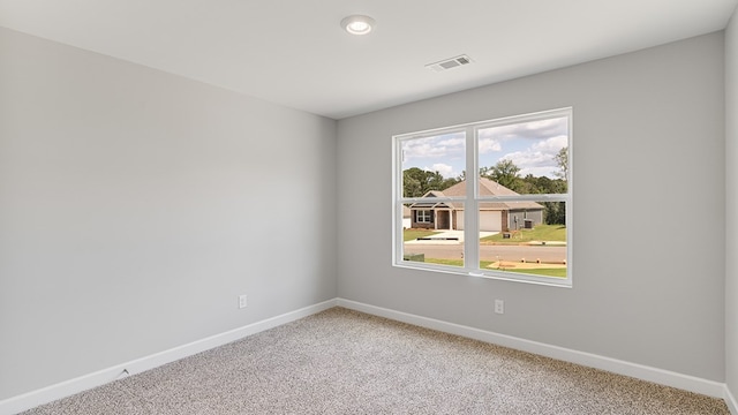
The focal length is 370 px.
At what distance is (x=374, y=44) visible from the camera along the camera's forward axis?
99.8 inches

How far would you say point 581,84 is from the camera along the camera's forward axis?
2.89 meters

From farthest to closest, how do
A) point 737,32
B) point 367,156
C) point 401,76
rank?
point 367,156 > point 401,76 > point 737,32

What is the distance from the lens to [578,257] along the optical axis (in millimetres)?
2922

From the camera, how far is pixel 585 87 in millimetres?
2875

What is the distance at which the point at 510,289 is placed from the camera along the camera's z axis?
328 cm

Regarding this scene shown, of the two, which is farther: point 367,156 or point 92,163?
point 367,156

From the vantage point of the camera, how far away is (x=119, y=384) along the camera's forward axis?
262 cm

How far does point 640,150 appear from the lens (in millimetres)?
2650

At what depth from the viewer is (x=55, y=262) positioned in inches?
96.6

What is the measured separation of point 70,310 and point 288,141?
2379 mm

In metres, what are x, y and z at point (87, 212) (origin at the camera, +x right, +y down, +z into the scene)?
(-1.96, 0.04, 2.59)

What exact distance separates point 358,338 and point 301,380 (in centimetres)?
91

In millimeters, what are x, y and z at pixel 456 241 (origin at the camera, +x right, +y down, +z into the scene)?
(877, 343, 3750)

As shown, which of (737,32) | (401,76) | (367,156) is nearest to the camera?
(737,32)

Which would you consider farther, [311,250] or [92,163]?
[311,250]

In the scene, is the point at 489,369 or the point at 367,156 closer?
the point at 489,369

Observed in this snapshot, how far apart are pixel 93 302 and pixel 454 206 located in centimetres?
310

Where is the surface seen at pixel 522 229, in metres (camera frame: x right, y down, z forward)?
(1.38, 0.20, 3.34)

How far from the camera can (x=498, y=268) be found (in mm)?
3469

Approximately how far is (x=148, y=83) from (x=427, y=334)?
324cm

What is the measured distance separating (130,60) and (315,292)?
2853 millimetres

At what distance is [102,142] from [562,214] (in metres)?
3.58
